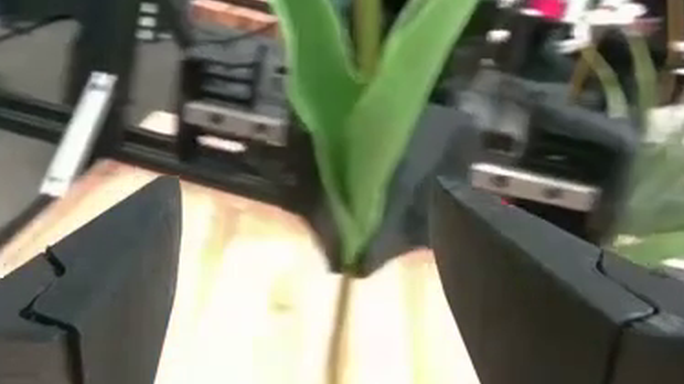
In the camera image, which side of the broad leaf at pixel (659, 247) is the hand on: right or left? Left
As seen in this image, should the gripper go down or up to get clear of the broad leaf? Up
